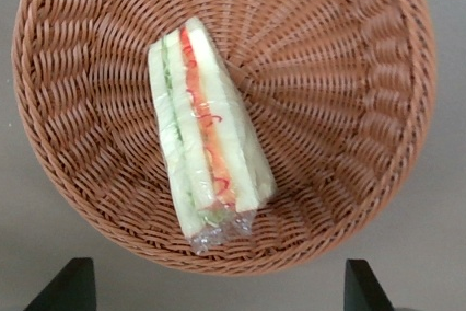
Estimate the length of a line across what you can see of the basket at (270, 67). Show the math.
Real size ~ 28.9 cm
Edge pixels: (13, 67), (434, 67)
Size in the image = 434 - 13 = 421 px
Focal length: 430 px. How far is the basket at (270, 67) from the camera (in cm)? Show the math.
Depth = focal length * real size / size in the image = 430 * 28.9 / 421 = 29.5 cm
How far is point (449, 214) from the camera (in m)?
0.371
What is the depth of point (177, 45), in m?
0.297
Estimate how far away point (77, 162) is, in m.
0.328
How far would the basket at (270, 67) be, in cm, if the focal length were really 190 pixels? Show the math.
Depth = focal length * real size / size in the image = 190 * 28.9 / 421 = 13.0 cm
